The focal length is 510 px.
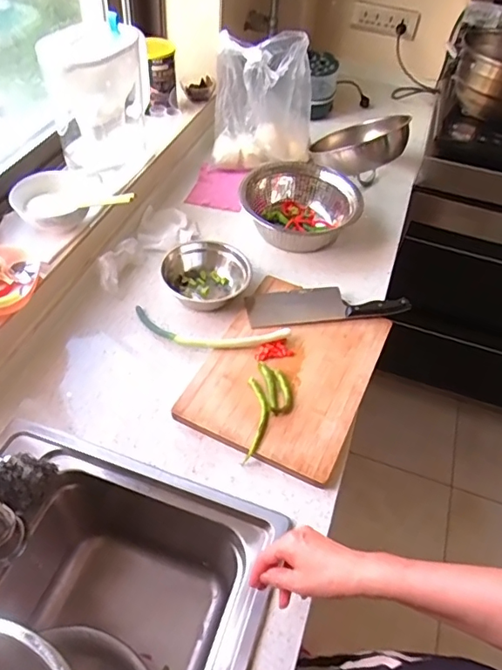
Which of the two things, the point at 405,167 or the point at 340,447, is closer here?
the point at 340,447

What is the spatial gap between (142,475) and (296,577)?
0.284m

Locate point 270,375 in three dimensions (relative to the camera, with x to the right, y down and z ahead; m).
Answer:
(0.032, 0.065, 0.830)

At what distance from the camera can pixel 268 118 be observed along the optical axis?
3.858 ft

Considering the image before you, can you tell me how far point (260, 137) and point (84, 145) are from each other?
424 millimetres

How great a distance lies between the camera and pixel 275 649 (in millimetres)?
606

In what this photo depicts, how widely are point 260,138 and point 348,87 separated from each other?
1.719 feet

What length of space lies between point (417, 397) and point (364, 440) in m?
0.284

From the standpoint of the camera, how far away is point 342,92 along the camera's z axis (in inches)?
62.98

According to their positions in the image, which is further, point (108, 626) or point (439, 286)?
point (439, 286)

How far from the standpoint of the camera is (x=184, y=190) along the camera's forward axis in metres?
1.213

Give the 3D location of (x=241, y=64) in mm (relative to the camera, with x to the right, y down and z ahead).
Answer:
(-20, -580, 1105)

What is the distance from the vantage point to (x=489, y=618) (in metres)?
0.454

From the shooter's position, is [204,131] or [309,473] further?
[204,131]

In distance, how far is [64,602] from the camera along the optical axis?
800 millimetres

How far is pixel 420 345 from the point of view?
1626 millimetres

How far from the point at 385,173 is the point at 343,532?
1.027 m

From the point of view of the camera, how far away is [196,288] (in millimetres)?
981

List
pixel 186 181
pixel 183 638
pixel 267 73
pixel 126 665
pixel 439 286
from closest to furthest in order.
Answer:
pixel 126 665 → pixel 183 638 → pixel 267 73 → pixel 186 181 → pixel 439 286

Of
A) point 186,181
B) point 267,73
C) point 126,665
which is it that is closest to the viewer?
point 126,665

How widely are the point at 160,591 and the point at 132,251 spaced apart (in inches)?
23.65

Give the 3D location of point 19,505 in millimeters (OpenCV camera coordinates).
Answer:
(-308, 227, 686)

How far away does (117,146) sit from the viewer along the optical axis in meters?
1.028
